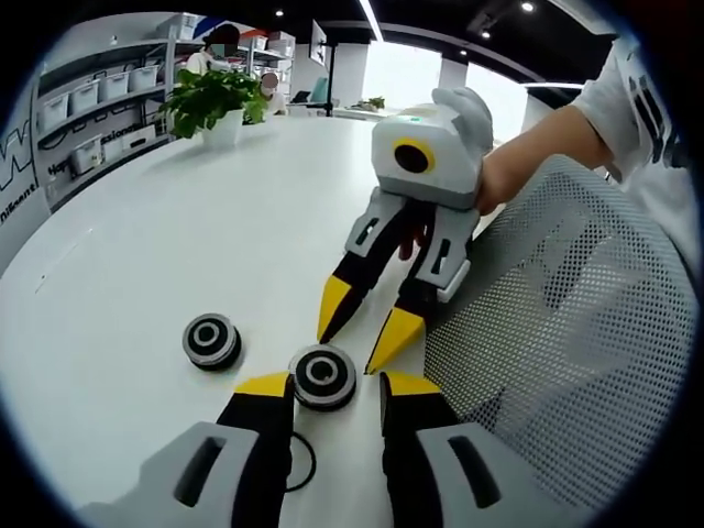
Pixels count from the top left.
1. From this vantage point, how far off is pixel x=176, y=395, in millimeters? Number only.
112
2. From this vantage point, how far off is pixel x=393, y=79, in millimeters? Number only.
3788
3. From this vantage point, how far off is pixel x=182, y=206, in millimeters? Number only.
304
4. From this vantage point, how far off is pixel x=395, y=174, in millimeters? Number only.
151
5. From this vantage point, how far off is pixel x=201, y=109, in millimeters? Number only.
465
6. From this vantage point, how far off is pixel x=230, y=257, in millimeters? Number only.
224
